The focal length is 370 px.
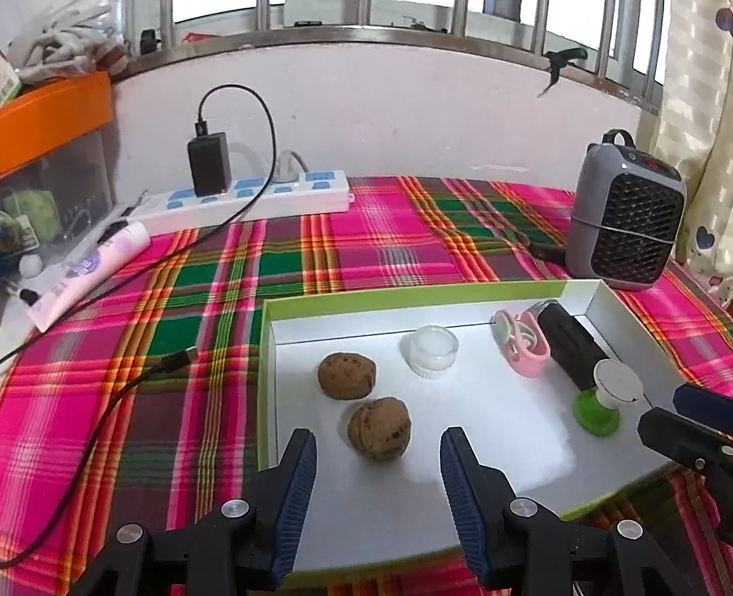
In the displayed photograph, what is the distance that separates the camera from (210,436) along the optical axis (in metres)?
0.17

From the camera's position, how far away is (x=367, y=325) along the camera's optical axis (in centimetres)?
22.2

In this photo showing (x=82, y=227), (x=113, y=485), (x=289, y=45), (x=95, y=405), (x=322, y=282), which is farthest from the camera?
(x=289, y=45)

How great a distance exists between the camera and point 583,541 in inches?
2.28

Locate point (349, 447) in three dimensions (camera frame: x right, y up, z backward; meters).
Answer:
(-0.008, -0.072, -0.167)

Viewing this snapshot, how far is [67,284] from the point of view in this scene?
9.88 inches

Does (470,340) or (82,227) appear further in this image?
(82,227)

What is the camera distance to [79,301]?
0.842ft

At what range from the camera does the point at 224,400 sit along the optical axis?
0.615 feet

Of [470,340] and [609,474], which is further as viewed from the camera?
[470,340]

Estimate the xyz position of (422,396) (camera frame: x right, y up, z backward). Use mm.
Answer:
(31, -53, -193)

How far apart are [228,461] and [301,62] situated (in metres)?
0.49

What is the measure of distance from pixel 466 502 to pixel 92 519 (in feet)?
0.59

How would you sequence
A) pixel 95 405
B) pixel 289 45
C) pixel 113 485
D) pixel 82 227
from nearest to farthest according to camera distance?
pixel 113 485 → pixel 95 405 → pixel 82 227 → pixel 289 45

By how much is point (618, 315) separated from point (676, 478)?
0.402ft

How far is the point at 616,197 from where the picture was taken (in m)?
0.24

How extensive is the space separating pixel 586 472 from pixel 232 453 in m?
0.18

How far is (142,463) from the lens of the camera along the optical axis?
0.15 metres

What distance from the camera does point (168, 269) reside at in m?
0.30

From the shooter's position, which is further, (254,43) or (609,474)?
(254,43)

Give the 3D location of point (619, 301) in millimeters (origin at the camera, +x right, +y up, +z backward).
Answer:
(180, 3, -217)

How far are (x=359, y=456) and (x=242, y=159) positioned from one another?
47.0 centimetres

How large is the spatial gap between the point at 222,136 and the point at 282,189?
0.311 ft
